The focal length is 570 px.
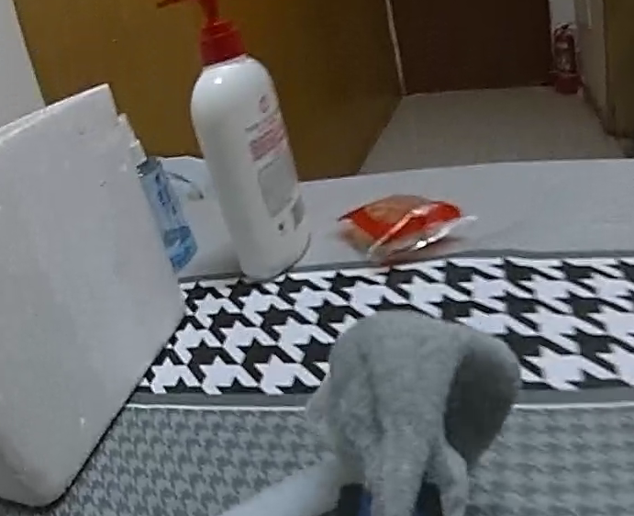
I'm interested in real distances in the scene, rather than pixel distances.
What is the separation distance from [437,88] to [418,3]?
2.061ft

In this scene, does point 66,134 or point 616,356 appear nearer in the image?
point 616,356

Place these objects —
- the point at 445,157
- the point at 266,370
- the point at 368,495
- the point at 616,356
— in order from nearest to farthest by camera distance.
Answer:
the point at 368,495 → the point at 616,356 → the point at 266,370 → the point at 445,157

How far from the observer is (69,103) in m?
0.27

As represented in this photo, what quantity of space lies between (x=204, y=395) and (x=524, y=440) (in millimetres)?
169

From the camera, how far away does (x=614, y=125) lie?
2.48m

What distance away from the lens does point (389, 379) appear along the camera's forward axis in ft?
0.40

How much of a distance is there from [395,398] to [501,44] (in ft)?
12.60

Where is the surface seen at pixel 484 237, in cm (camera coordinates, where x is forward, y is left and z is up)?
(36.6, -11.2, 1.6)

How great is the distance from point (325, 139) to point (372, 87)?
38.13 inches

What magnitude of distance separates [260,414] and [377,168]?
248.0 centimetres

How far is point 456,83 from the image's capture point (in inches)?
145.23

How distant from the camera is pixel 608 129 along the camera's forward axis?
256.3 cm

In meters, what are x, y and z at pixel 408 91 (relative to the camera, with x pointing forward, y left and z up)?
(3.822, -0.614, 1.189)

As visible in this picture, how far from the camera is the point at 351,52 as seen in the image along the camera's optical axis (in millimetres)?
2699

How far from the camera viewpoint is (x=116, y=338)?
30.2 centimetres

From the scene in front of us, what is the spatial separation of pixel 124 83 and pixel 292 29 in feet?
2.42

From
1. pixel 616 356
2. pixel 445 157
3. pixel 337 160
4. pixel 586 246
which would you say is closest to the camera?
pixel 616 356

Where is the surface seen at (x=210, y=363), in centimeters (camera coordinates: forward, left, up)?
(31.8, 6.2, -5.9)

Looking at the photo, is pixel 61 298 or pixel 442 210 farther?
pixel 442 210

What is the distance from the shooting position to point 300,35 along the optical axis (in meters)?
2.04

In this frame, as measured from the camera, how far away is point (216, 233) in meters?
0.48

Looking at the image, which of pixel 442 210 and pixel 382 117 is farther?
pixel 382 117
